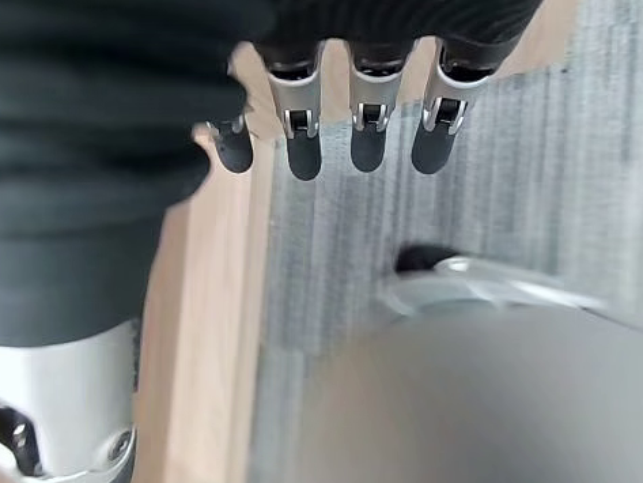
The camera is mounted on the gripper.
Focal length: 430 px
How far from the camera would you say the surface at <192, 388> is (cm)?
approximately 62.5 centimetres
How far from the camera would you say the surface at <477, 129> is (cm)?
approximately 60.5 centimetres
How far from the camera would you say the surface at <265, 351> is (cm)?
approximately 65.8 centimetres
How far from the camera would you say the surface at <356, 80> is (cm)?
approximately 14.7 centimetres
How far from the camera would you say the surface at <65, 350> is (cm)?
approximately 5.9 centimetres
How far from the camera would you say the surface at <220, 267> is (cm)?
approximately 63.2 centimetres
